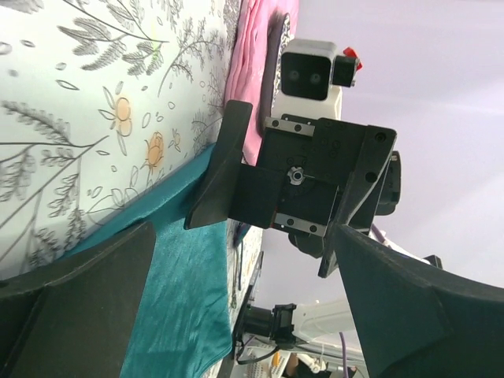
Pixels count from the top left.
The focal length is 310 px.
Operator: Straight-line distance, gripper fingertips to the cloth at [181, 335], in cm? Return JSON.
Robot: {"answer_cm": 15.8}
